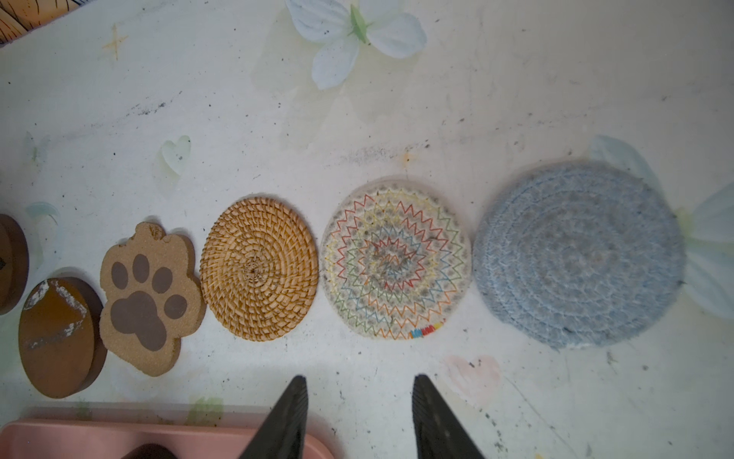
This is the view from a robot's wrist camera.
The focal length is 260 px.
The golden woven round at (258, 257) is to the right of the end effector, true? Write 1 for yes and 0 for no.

0

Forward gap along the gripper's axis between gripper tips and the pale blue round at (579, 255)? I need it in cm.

7.1 cm.

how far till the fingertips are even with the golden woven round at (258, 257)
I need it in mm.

The golden woven round at (258, 257) is 118 mm ahead.

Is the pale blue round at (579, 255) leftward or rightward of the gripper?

The answer is right.

